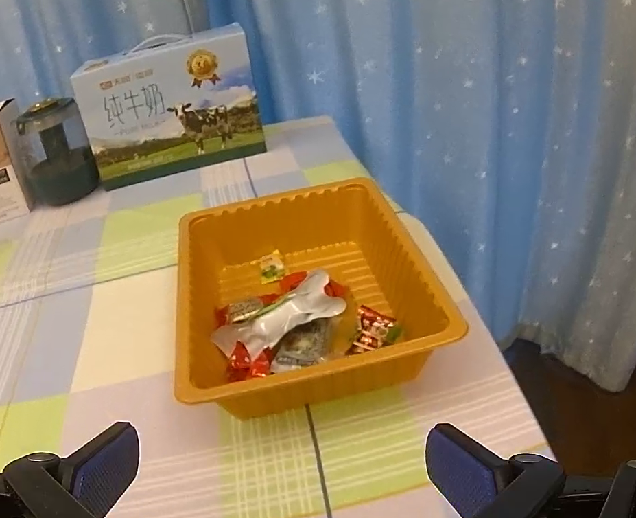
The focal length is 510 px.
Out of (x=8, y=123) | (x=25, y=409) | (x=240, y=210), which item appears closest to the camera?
(x=25, y=409)

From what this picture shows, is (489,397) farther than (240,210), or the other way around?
(240,210)

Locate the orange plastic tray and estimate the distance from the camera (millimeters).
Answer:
(428, 277), 414 millimeters

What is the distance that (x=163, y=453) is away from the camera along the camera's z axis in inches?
14.69

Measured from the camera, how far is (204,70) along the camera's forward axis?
2.399 ft

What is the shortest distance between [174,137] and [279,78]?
261 millimetres

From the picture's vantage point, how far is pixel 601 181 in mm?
1018

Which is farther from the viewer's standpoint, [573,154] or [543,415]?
[543,415]

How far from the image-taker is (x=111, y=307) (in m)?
0.54

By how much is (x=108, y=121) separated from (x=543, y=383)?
1.23m

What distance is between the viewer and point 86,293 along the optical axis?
56.3cm

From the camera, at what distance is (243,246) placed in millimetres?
565

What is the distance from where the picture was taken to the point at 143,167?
78.6cm

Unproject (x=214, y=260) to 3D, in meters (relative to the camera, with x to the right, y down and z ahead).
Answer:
(-0.113, 0.001, 0.557)

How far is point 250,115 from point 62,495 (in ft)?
2.52

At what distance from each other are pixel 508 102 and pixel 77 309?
2.813ft

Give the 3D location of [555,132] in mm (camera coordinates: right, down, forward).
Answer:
(513, -279, 1009)

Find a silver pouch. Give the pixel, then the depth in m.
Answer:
(287, 319), 0.426 m

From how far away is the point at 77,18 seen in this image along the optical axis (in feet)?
2.96
